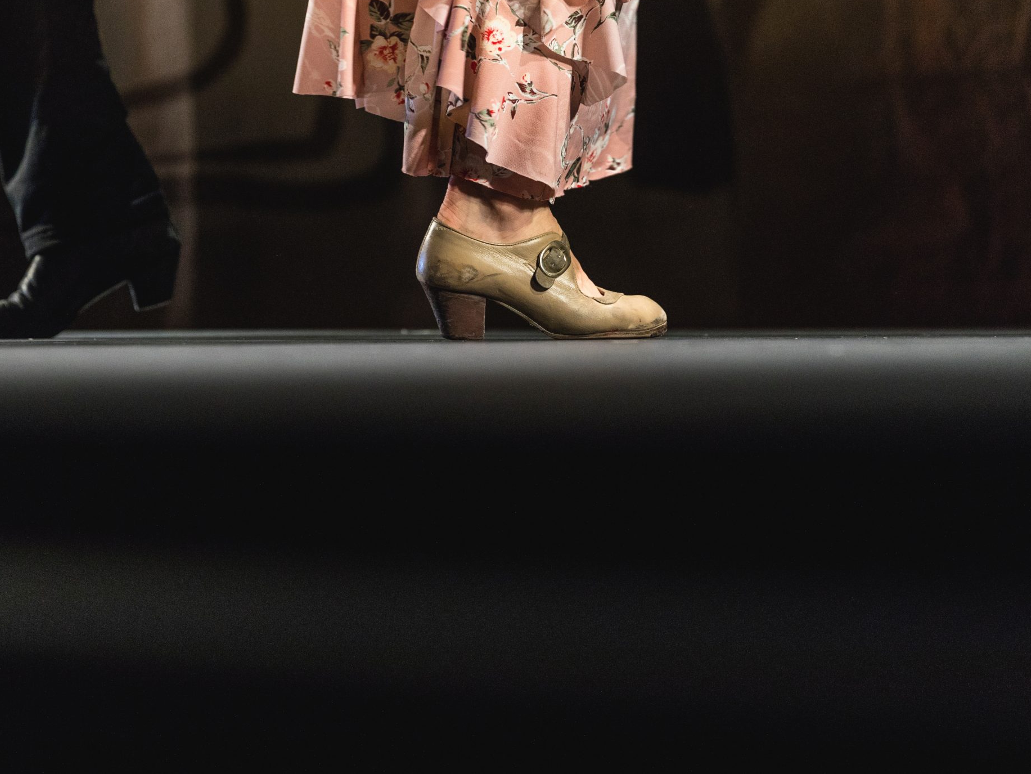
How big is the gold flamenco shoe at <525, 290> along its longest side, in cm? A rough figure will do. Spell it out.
twenty-three centimetres

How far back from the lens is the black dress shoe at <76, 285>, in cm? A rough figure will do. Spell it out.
one hundred sixteen centimetres

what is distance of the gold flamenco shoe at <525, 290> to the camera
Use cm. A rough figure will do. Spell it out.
ninety-six centimetres

